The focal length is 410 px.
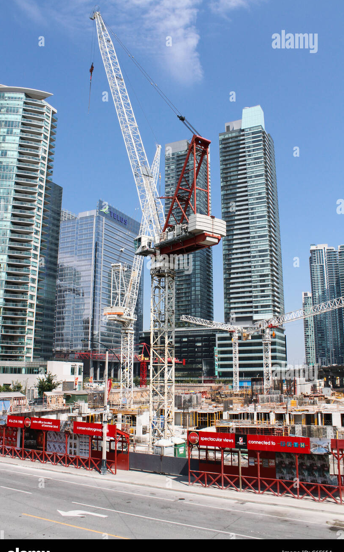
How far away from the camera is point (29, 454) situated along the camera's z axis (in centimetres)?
3683

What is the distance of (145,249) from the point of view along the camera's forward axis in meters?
50.9

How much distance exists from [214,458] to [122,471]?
27.2ft

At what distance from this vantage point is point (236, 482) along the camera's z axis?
91.8 feet

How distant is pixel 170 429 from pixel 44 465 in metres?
16.0

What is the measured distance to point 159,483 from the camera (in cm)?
2854

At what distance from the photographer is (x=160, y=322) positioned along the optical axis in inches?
1976

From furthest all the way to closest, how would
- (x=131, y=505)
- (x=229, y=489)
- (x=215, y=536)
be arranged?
(x=229, y=489), (x=131, y=505), (x=215, y=536)

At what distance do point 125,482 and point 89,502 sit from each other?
21.1ft

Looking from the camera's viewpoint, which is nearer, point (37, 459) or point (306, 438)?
point (306, 438)

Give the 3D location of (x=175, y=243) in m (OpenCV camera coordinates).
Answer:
(0.36, -3.81, 47.10)

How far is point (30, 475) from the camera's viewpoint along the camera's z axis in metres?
30.7

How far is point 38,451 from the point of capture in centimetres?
3634

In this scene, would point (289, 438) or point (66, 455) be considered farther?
point (66, 455)

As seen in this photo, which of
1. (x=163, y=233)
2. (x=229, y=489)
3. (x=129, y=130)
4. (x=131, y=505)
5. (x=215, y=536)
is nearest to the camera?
(x=215, y=536)

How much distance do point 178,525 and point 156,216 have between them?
202 feet

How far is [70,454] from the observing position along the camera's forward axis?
34404 mm

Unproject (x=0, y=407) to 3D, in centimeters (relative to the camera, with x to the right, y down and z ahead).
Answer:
(-2545, 1952, 5995)

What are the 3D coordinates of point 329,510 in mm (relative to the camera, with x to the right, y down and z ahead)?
(8826, 13097, 22670)

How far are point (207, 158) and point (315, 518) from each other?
1516 inches

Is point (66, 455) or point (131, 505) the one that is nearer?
point (131, 505)

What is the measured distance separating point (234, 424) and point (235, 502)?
84.6ft

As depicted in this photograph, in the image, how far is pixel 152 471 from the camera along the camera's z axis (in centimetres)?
3235
